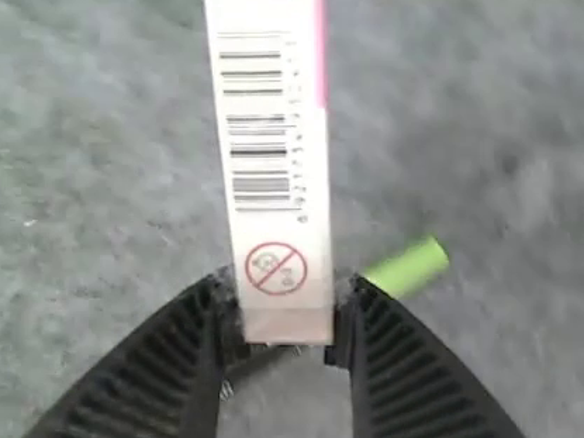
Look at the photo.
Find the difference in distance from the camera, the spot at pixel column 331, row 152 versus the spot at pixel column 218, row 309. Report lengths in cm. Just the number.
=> 7.3
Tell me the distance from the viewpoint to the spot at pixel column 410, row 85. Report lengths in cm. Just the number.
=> 18.5
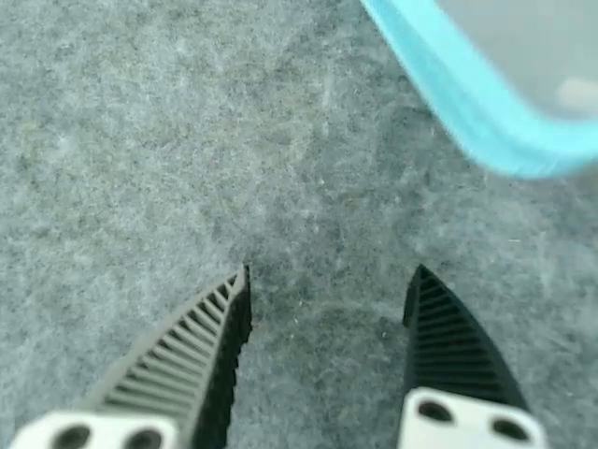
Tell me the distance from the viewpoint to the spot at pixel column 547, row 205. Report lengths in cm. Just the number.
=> 15.9
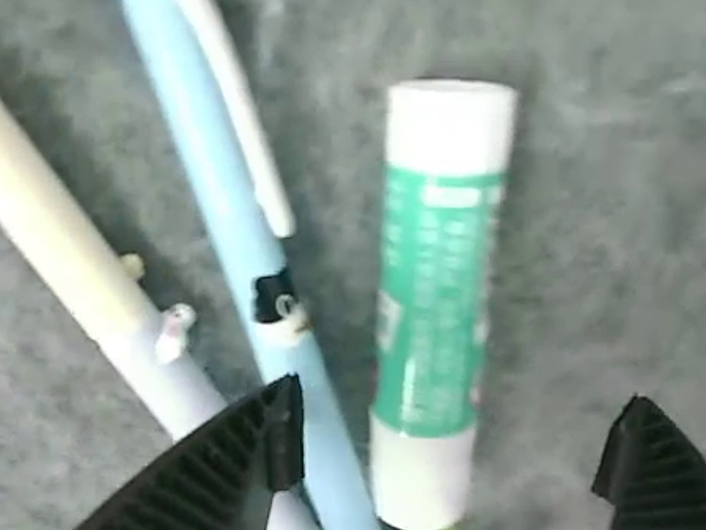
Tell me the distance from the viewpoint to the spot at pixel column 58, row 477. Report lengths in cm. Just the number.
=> 15.0
